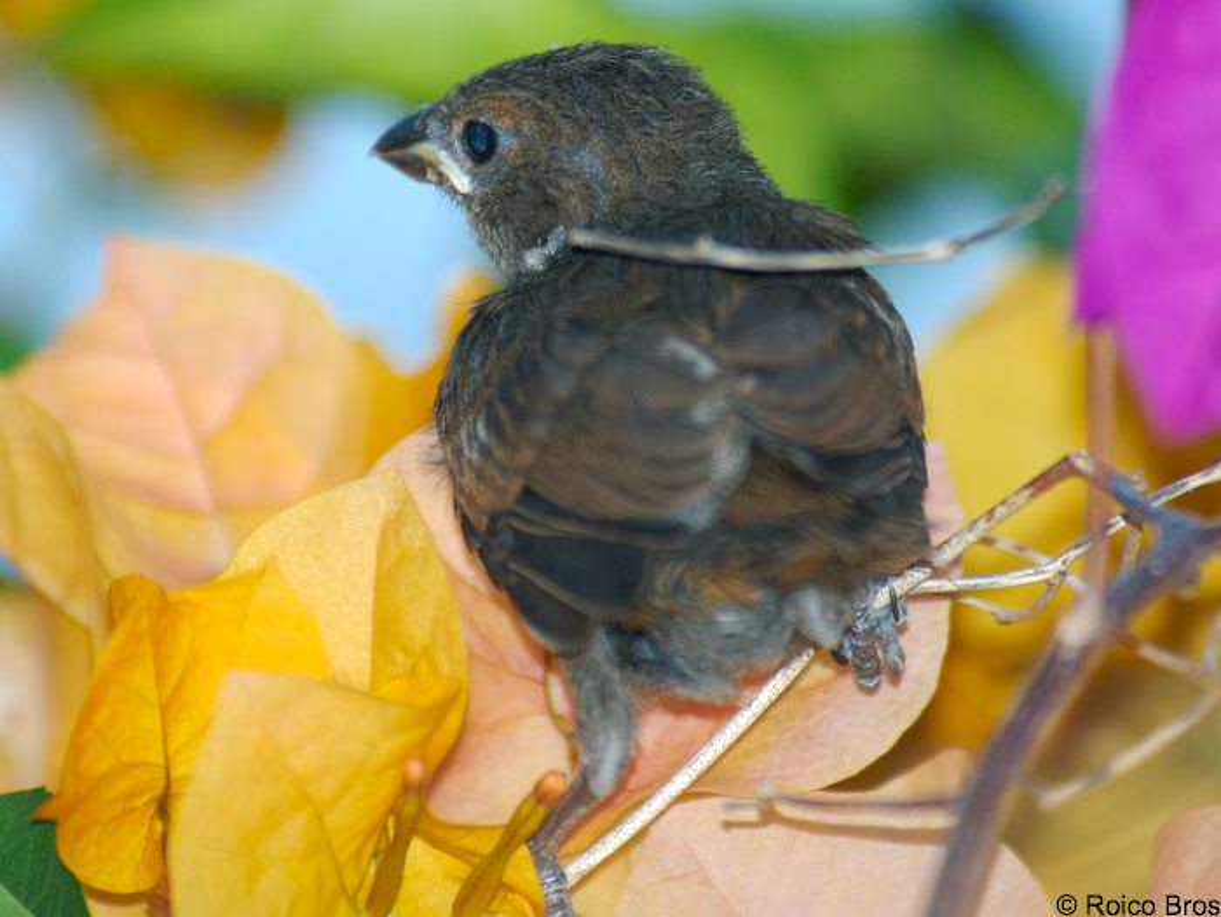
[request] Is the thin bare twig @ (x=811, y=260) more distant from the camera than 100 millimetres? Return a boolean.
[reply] true
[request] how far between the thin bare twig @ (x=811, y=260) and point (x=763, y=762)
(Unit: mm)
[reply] about 57 millimetres
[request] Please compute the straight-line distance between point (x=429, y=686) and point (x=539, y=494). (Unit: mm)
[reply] about 46 millimetres
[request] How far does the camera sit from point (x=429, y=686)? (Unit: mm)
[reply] about 254 millimetres
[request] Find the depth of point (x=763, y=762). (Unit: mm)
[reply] about 264 millimetres
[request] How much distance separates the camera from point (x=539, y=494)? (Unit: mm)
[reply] about 295 millimetres
